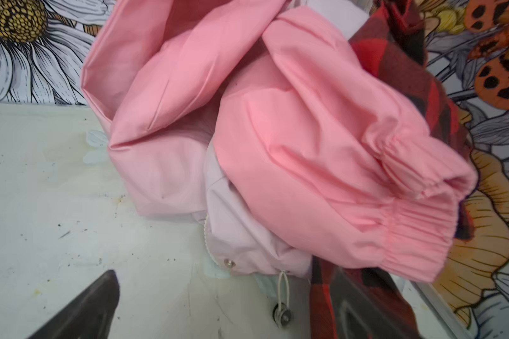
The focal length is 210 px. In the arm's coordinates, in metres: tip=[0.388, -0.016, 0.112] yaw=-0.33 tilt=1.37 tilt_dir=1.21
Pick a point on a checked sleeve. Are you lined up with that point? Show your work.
Checked sleeve: at (320, 301)
Where the gripper would land, going straight down: below the image
Gap right in the image ≈ 0.080 m
Gap up in the image ≈ 0.018 m
Image right, in the arm's axes = (cos(yaw), sin(yaw)) = (cos(-0.33), sin(-0.33)) = (0.946, -0.324)
Image up, in the arm's axes = (-sin(yaw), cos(yaw)) = (0.324, 0.946)
Move = gap right * image right + gap up * image up = 0.080 * (0.946, -0.324) + 0.018 * (0.324, 0.946) = (0.082, -0.009) m
New position = tip + move = (0.388, -0.016) + (0.082, -0.009) = (0.470, -0.025) m
Distance to move = sqrt(0.082^2 + (-0.009)^2) = 0.082 m
Lined up (within 0.02 m)? 0.082 >= 0.02, so no
